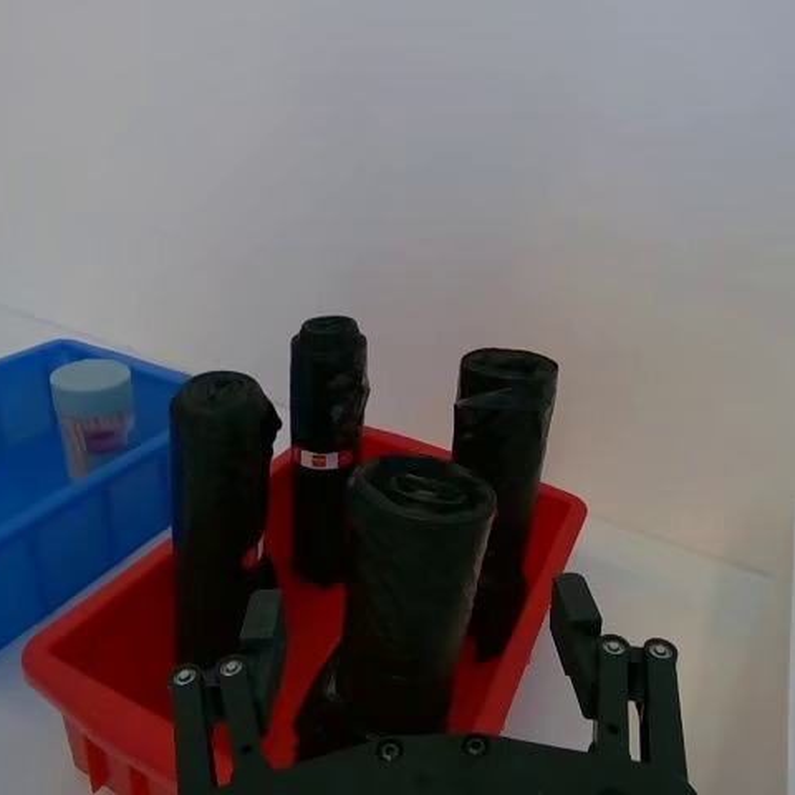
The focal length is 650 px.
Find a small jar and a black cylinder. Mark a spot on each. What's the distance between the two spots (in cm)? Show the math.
Small jar: pixel (91, 388), depth: about 42.0 cm
Black cylinder: pixel (224, 421), depth: about 24.4 cm
Offset across the image: about 13.5 cm
Depth offset = 42.0 - 24.4 = 17.6 cm
Total distance = sqrt(offset across the image^2 + depth offset^2) = sqrt(13.5^2 + 17.6^2) = 22.2 cm
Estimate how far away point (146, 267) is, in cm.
61.5
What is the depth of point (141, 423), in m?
0.485
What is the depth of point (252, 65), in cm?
48.4
